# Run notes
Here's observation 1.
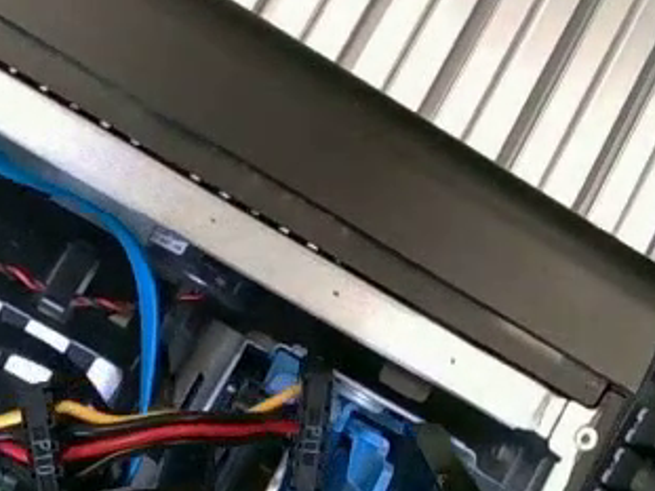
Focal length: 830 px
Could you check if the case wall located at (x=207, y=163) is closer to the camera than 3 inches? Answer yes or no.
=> no
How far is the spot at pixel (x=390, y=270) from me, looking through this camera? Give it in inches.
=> Roughly 6.6 inches.
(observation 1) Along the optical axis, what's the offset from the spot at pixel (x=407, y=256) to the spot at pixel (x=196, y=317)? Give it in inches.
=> 2.7 inches, approximately.
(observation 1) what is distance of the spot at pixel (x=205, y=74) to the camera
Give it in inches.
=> The spot at pixel (x=205, y=74) sits about 6.2 inches away.
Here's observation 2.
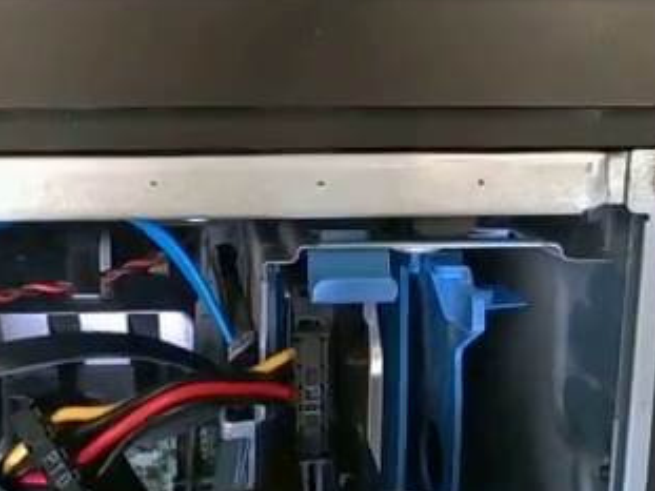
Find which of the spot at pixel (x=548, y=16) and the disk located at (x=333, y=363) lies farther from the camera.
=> I think the disk located at (x=333, y=363).
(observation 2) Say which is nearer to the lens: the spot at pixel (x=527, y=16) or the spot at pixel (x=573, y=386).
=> It looks like the spot at pixel (x=527, y=16) is nearer.
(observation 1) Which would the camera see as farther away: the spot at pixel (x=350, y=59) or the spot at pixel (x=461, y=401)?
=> The spot at pixel (x=350, y=59).
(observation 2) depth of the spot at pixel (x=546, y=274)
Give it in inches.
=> Roughly 7.8 inches.
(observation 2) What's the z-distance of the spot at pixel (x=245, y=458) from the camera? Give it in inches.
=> It's 9.1 inches away.
